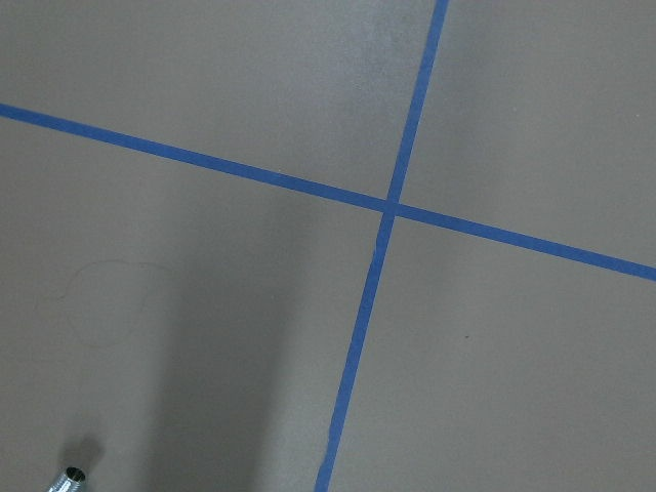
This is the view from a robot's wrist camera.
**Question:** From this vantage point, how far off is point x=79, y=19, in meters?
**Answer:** Around 0.387 meters.

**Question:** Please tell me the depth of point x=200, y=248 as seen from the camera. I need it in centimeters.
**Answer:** Around 37.4 centimeters.

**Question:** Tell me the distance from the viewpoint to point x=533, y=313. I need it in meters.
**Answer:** Around 0.372 meters.

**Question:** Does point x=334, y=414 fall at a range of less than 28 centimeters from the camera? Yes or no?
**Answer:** No.

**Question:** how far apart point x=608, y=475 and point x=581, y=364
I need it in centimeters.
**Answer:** Around 8.6 centimeters.

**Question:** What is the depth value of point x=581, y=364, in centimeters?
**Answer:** Around 36.9 centimeters.

